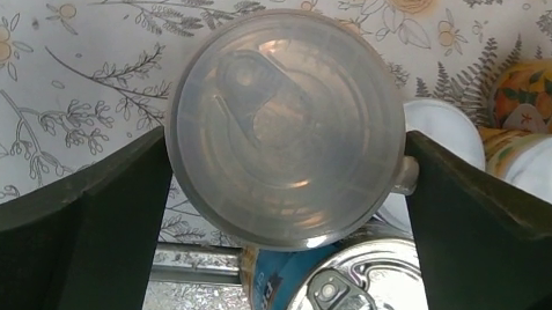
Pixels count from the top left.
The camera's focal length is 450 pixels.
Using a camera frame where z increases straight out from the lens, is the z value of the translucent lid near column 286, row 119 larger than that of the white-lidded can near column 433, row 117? no
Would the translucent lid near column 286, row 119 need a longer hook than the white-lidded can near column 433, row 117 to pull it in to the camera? no
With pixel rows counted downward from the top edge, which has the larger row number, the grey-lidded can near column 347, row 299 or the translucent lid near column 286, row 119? the grey-lidded can
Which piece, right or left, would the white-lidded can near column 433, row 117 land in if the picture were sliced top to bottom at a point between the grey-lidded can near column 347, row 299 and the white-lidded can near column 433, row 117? right
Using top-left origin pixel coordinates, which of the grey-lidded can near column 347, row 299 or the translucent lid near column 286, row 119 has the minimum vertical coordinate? the translucent lid
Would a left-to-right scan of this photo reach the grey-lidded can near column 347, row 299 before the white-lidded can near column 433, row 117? yes
